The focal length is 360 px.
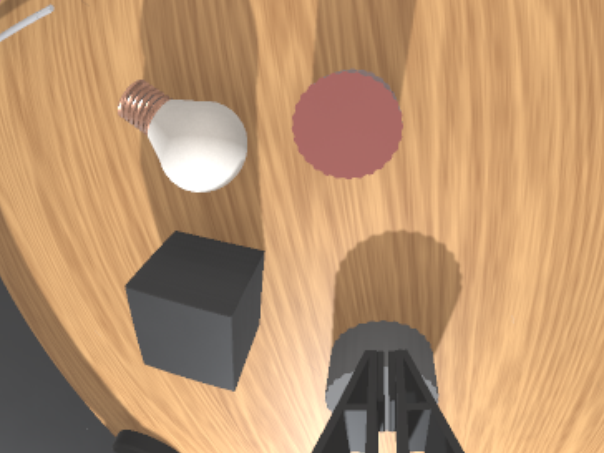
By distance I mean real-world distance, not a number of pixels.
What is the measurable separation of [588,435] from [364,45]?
0.332 meters

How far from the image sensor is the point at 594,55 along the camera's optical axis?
96 millimetres

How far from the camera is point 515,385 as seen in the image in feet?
0.584

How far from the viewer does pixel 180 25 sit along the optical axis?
0.414ft

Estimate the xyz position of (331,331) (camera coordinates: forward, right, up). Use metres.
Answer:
(0.180, 0.014, -0.054)

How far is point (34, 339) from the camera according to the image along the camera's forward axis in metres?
0.478

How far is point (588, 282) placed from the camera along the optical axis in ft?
0.454

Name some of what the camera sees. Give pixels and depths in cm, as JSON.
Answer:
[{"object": "cap", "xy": [347, 123], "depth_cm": 10.2}, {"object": "bulb", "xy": [188, 136], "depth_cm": 11.3}, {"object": "cube", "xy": [198, 307], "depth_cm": 12.6}]

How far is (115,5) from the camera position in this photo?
0.412 feet

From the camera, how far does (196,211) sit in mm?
163

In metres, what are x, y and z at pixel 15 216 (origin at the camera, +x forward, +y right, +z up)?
(0.192, -0.195, 0.011)

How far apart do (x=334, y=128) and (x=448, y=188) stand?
0.060 metres

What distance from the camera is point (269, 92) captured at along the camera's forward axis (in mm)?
133
